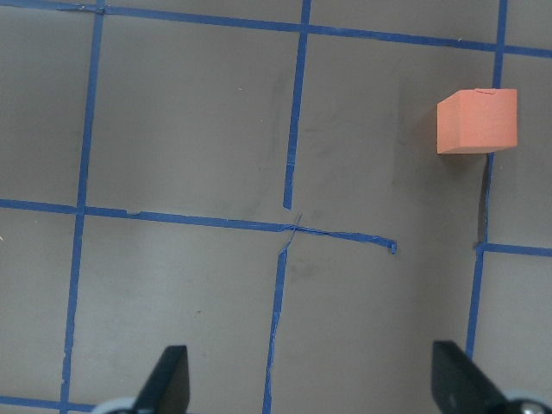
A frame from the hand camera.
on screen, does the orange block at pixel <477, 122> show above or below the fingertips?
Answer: In the shot, the orange block at pixel <477, 122> is above the fingertips.
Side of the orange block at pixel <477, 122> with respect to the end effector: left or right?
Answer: The orange block at pixel <477, 122>? right.
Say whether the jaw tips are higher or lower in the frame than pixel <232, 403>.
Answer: In the frame, the jaw tips appear higher than pixel <232, 403>.
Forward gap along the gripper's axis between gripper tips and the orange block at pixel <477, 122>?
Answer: About 27.3 centimeters along the axis.
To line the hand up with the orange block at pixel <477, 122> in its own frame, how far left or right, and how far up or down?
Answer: Move the gripper 19.4 centimeters right and 12.0 centimeters up.
